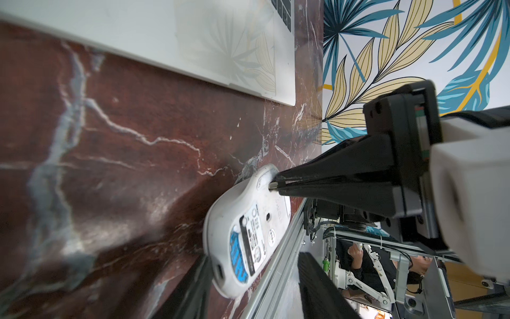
**How much do the fingers need to go left or right to get in line with the laptop? No need to be exact.**
left by 2 centimetres

**Question for the scene: gripper goes 4.7 centimetres ahead in its facing direction — is the laptop still beyond it?**
yep

**wrist camera: gripper needs up or down to point at the laptop?**
up

